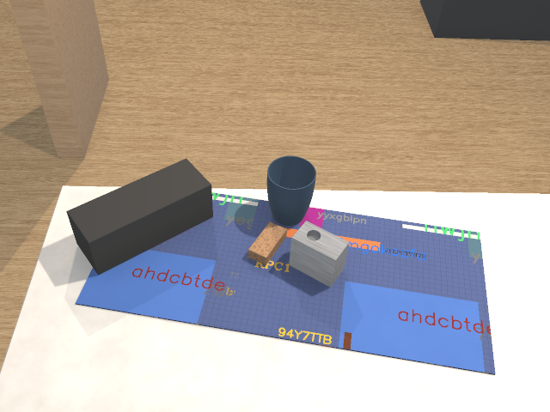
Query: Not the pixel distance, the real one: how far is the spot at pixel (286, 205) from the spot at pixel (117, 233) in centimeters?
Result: roughly 23.9 centimetres
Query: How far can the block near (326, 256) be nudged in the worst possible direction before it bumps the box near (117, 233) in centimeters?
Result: roughly 14.4 centimetres
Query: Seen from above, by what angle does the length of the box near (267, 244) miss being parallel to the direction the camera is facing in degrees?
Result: roughly 26 degrees
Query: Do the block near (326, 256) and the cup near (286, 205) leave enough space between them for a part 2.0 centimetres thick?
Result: yes
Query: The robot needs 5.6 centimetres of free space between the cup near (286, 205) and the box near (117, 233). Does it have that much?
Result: yes
